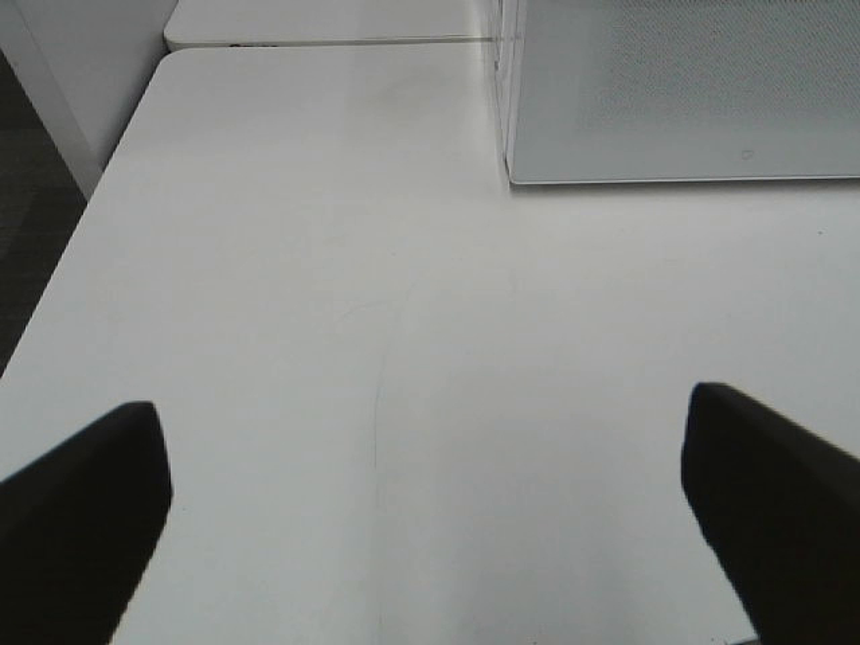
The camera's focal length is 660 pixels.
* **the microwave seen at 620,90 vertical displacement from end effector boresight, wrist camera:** up: 3.9 centimetres
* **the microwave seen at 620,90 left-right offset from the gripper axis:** right: 14.0 centimetres
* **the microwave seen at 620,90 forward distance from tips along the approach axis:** 38.3 centimetres
